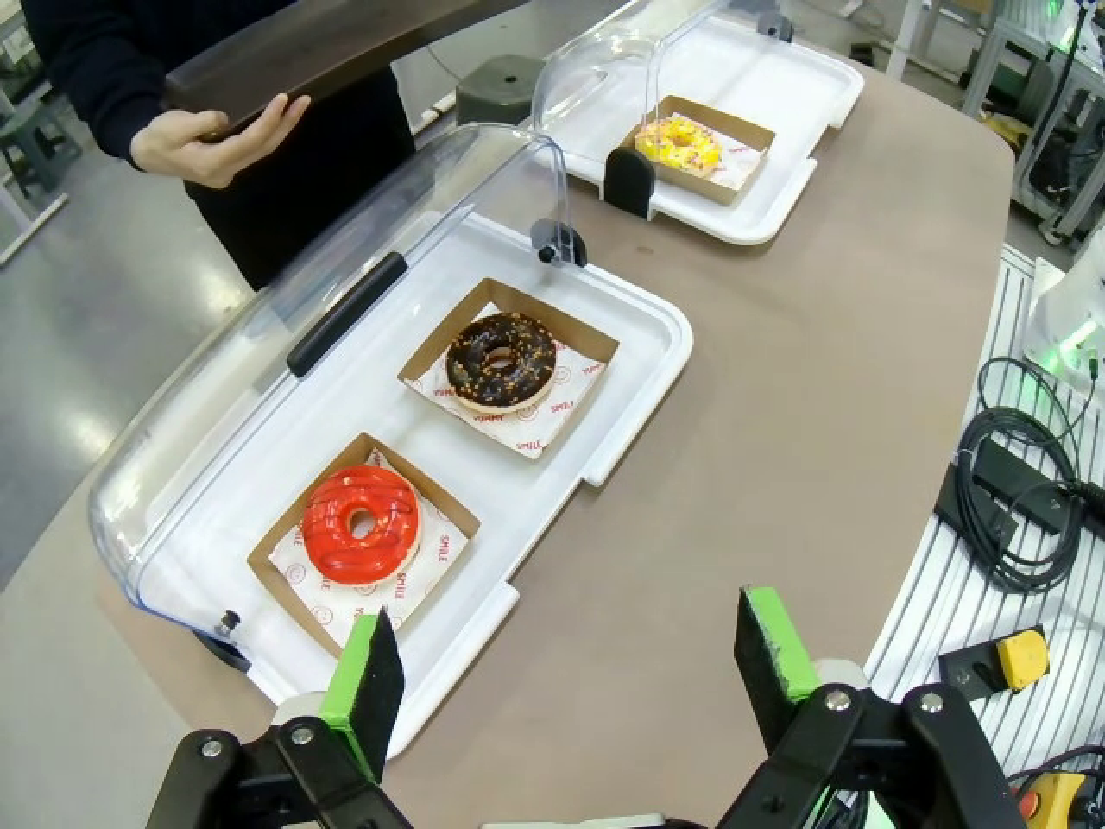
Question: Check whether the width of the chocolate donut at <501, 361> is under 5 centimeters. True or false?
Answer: false

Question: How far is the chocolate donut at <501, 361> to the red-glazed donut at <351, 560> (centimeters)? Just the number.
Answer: 20.2

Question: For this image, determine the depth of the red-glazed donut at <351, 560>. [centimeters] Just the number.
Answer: 43.8

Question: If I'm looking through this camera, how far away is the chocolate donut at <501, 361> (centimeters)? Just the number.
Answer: 51.7

